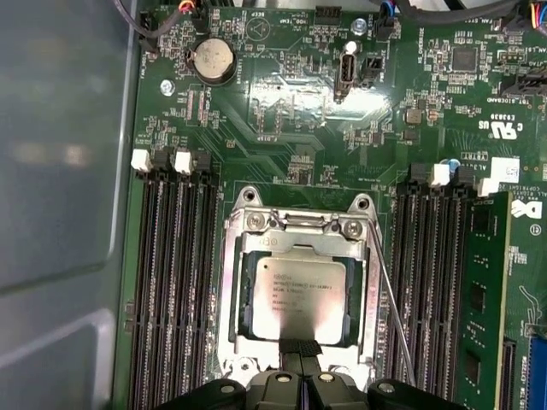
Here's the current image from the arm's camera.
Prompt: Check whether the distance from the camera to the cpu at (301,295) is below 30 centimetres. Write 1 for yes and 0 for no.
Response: 1

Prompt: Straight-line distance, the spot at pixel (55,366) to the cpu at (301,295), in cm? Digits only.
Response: 10.6

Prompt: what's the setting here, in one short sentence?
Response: It's a green computer motherboard next to a grey metal panel.

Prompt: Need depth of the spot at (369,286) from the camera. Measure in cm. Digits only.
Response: 16.1

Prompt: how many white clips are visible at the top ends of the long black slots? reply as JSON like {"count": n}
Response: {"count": 4}

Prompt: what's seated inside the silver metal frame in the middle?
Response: a CPU

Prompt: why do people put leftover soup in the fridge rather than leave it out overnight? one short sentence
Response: The cold slows bacteria growth, so the soup stays safe to eat for longer.

